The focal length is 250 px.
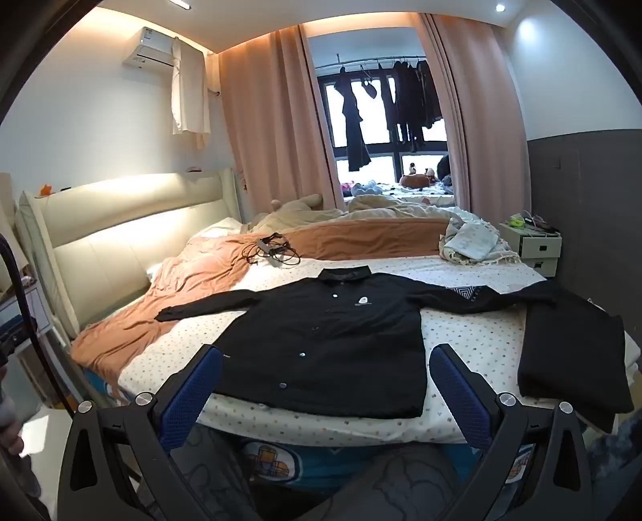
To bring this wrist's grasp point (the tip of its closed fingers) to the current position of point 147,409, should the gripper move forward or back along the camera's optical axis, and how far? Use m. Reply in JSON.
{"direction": "back", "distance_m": 0.070}

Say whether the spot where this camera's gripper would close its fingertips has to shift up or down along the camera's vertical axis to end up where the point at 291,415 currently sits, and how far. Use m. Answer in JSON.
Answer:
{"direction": "down", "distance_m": 0.198}

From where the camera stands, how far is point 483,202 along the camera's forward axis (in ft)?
5.172

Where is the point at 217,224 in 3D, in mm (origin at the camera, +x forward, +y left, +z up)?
(1722, 820, 397)

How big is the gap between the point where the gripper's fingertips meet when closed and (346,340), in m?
0.427

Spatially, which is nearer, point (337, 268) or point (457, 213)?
point (337, 268)

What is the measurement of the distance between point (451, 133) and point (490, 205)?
63.5 centimetres

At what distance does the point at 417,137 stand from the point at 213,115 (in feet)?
6.255

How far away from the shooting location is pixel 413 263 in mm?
977

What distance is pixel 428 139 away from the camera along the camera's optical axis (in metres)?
2.337

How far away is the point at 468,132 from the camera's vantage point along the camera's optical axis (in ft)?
4.618

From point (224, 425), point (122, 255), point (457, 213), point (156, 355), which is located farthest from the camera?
point (457, 213)

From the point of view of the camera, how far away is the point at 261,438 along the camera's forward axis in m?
0.364

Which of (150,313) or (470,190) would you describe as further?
(470,190)

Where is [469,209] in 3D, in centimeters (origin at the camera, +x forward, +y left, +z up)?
(162.7, -111.5, 51.5)

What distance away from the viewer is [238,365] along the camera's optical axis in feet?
1.573

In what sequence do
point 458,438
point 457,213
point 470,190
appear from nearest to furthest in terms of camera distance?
point 458,438, point 457,213, point 470,190

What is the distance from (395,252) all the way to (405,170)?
1.915 m

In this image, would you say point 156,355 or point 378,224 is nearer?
point 156,355

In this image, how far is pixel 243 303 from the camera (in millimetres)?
793

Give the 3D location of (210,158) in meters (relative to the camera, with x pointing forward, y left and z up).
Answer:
(1.862, 1.030, 1.059)

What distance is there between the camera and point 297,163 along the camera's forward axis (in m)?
1.911

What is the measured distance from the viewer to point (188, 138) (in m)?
1.570

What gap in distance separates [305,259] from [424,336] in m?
0.773

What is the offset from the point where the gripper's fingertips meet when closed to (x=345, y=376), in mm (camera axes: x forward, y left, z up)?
(299, -35, -149)

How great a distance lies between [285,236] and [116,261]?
927 millimetres

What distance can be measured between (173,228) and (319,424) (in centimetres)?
148.8
